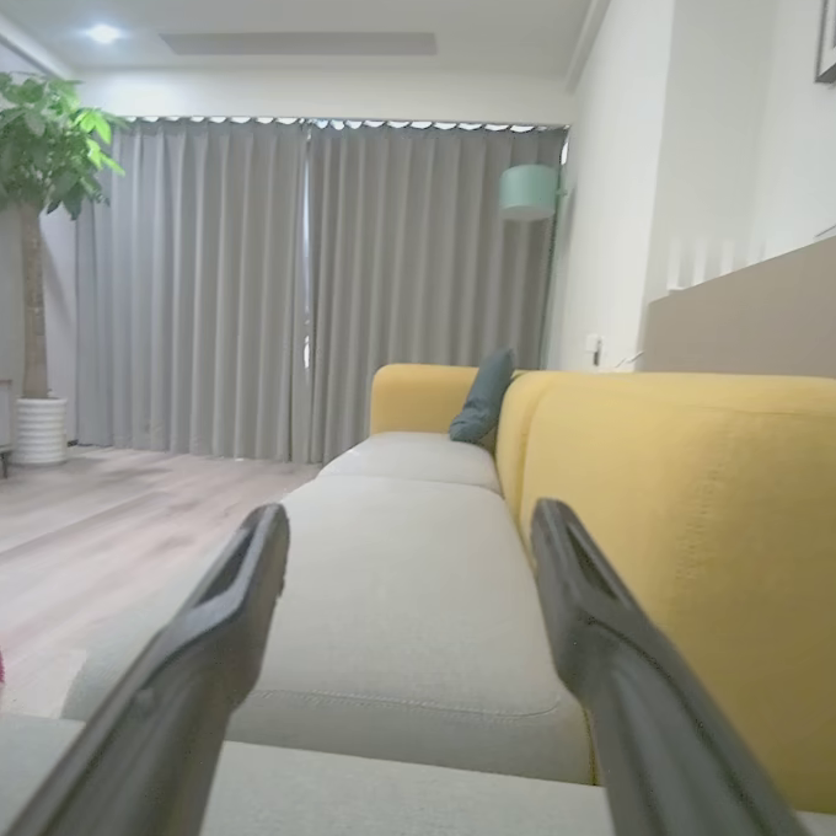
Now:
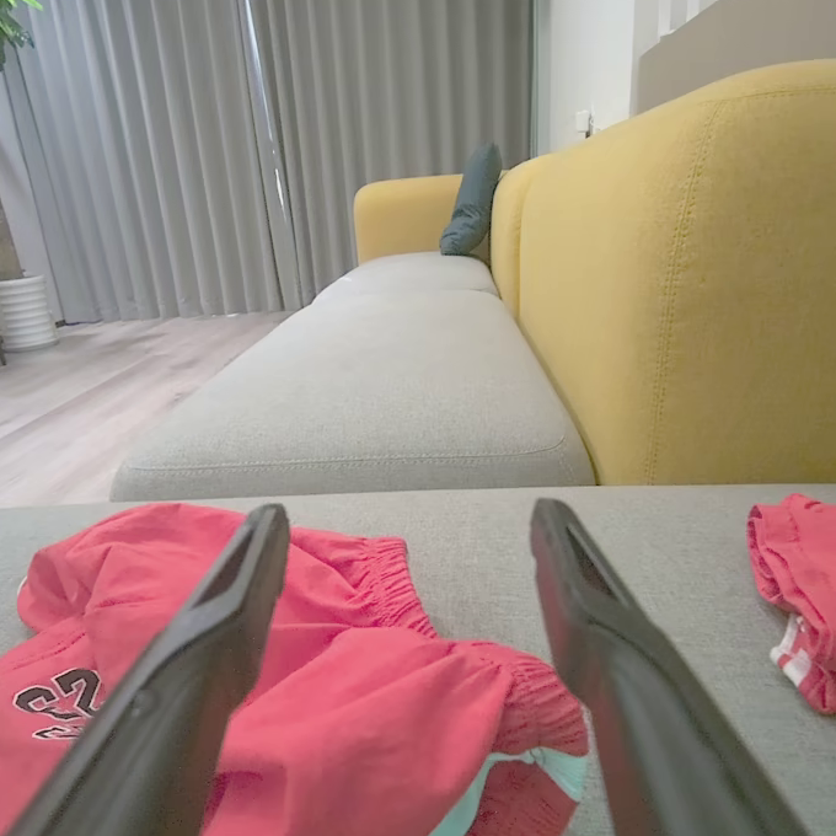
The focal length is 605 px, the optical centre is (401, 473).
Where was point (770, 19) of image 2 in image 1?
[773, 304]
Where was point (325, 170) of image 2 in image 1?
[351, 343]
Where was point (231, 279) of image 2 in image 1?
[246, 426]
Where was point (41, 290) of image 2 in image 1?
[61, 412]
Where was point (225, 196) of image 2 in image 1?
[255, 352]
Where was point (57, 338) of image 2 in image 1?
[65, 458]
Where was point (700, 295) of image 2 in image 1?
[711, 594]
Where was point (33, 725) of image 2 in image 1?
out of view
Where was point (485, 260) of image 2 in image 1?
[490, 451]
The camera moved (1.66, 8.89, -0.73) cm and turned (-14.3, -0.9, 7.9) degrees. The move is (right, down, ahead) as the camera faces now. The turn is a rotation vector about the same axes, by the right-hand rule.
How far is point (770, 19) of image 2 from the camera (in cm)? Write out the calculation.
In image 1: (773, 304)
Lens distortion: too large to triangulate
Estimated depth ≈ 87.9 cm
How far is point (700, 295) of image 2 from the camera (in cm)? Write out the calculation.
In image 1: (711, 594)
Lens distortion: small
With the camera's turn undone = (711, 594) rotated by (14.3, 0.9, -7.9) degrees = (723, 398)
Parallax in y = 398 − 295 = 103 px
Pixels from centre = 398 − 473 = -75 px
Depth = (focal length × move down − pixels from centre × move ahead) ÷ parallax = (605 × 8.89 − (-75) × (-0.73)) ÷ 103 = (5378.45 − 54.75) ÷ 103 = 5323.7 ÷ 103 = 51.7 cm
